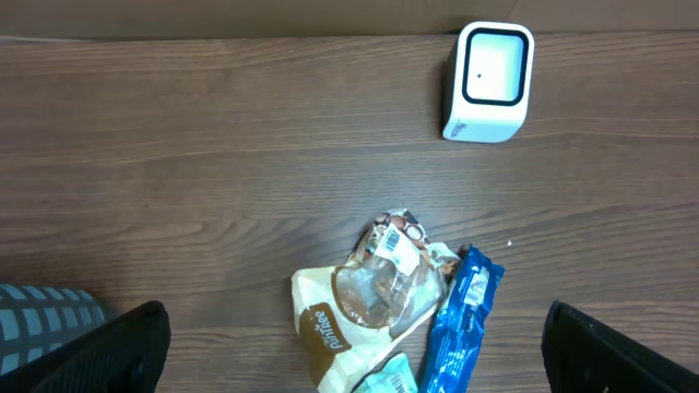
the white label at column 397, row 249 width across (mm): 32
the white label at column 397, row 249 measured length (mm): 49
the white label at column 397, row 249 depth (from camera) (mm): 400
